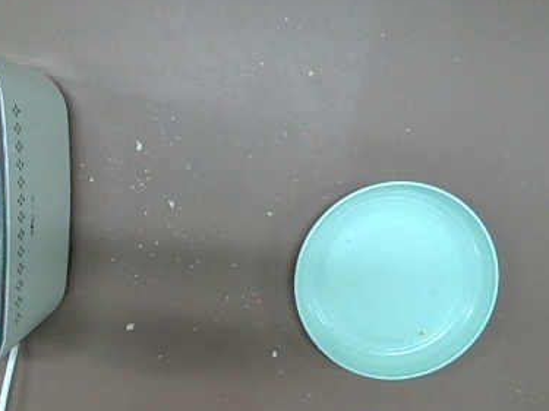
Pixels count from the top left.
(1) Measure how far the surface at (513, 287) and the surface at (374, 400) are from each other. Give it in inches.
Solution: ~7.2 inches.
(2) From this vantage point, how far off is the surface at (513, 287) in inches?
Solution: ~23.6 inches.
(3) Where along the depth axis is the surface at (505, 313), counting from the camera in inches?
Solution: ~23.7 inches.
